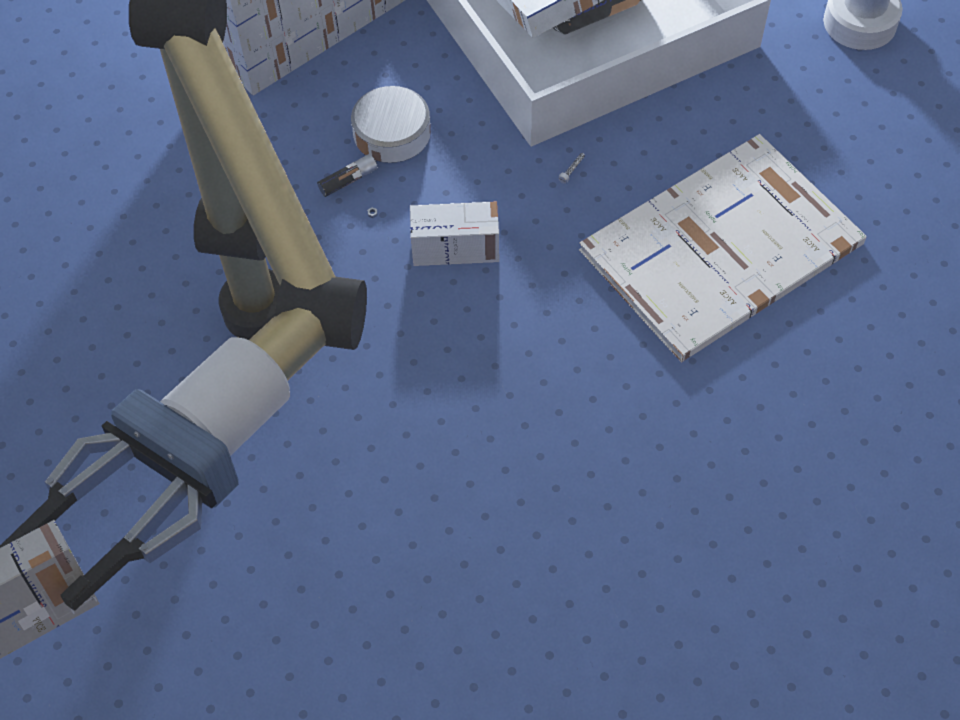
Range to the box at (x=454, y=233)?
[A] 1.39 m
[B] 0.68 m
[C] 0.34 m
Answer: A
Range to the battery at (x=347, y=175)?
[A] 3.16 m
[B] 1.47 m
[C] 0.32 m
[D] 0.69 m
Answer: B
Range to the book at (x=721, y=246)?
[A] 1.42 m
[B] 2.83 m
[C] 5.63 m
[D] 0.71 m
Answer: A
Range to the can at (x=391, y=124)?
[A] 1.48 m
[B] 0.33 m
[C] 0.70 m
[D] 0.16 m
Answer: A
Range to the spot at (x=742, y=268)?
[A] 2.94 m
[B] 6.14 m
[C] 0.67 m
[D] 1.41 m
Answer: D
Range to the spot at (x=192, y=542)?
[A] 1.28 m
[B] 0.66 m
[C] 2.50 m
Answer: A
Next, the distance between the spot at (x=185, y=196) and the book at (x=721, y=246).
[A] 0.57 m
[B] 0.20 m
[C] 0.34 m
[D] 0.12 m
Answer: A
